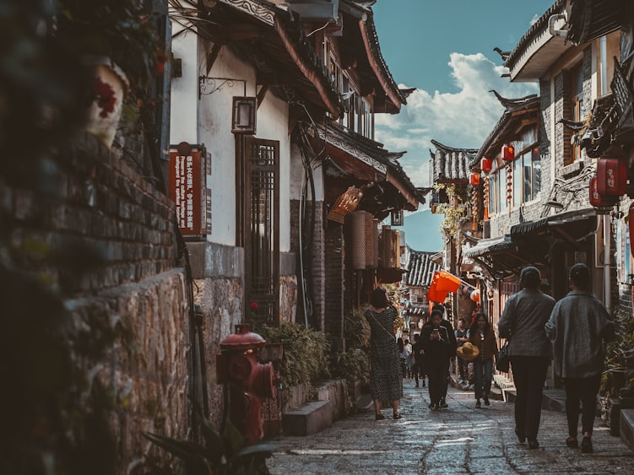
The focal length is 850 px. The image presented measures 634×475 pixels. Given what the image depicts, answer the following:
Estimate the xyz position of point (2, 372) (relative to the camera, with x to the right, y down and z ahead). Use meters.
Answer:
(-0.55, 0.24, 1.51)

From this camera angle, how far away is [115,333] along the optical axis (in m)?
2.50

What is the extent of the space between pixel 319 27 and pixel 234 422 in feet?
31.8

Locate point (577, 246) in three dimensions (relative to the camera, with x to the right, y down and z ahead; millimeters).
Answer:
(5432, 193, 17556)

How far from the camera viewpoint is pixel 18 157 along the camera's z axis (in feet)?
4.77

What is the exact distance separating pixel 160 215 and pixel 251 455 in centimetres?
166

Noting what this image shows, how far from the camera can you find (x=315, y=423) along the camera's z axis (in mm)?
10638

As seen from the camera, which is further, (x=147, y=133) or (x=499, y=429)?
(x=499, y=429)

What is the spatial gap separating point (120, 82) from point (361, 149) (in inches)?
478

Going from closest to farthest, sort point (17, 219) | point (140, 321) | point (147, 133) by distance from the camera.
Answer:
point (17, 219), point (140, 321), point (147, 133)

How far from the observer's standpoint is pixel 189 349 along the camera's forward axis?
636 centimetres

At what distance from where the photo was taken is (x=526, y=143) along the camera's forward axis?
902 inches

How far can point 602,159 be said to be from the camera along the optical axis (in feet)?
34.8

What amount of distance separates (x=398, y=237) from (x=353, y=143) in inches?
407

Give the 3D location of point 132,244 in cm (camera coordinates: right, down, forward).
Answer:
(-91, 3, 423)

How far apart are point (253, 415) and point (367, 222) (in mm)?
11822

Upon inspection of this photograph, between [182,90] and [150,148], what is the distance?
321 centimetres

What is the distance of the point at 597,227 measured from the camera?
1598 centimetres

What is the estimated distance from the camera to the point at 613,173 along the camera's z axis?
10.3 m

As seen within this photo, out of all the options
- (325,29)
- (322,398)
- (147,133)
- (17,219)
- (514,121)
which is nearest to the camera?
(17,219)

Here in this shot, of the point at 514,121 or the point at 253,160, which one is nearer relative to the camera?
the point at 253,160

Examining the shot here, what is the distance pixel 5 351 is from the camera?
1485mm

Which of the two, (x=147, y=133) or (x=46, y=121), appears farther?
(x=147, y=133)
